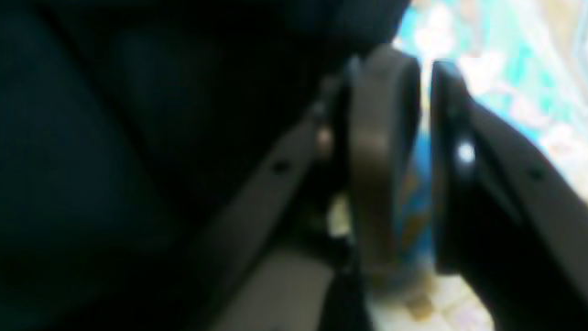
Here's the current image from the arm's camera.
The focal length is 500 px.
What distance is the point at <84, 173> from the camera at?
6.5in
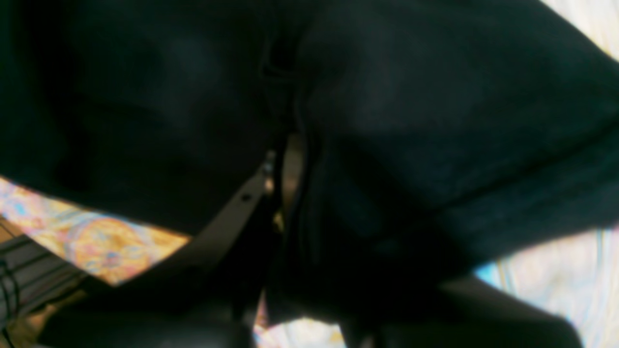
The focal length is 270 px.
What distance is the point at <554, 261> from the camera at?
7.7in
